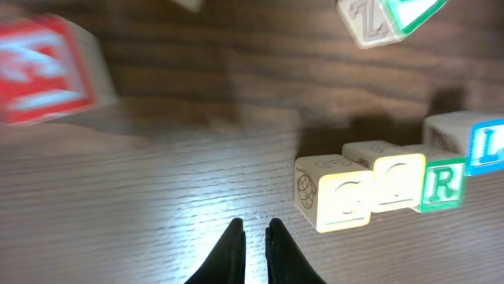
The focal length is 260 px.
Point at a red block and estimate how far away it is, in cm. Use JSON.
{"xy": [55, 79], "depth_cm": 8.5}
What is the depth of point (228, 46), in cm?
12.5
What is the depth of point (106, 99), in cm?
10.7
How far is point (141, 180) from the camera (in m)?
0.129
